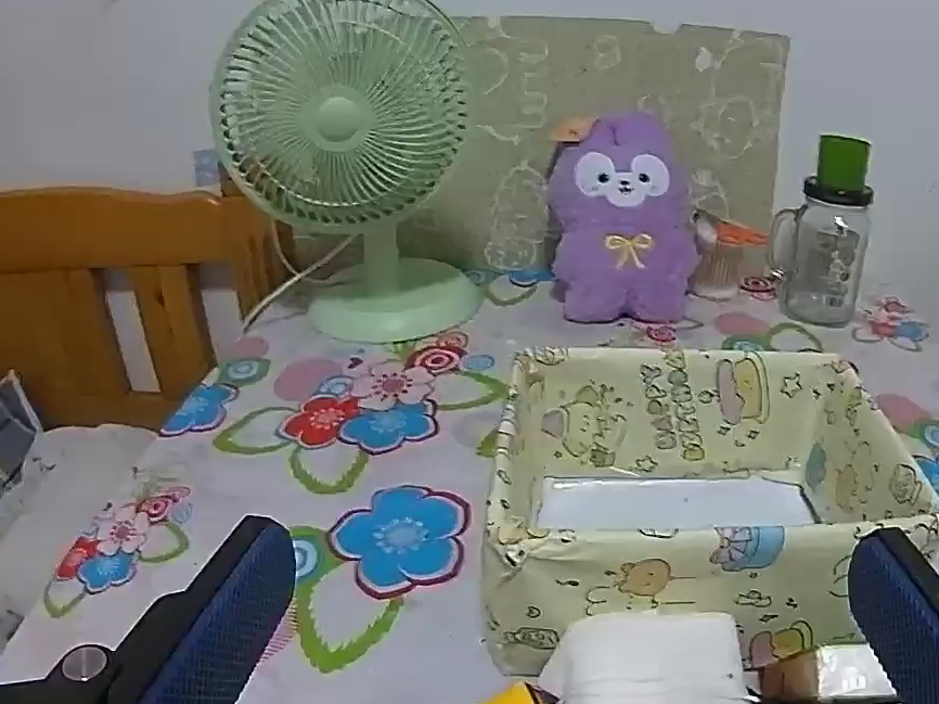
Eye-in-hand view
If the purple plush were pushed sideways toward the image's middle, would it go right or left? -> Left.
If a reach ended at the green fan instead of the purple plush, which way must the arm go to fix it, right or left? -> Right.
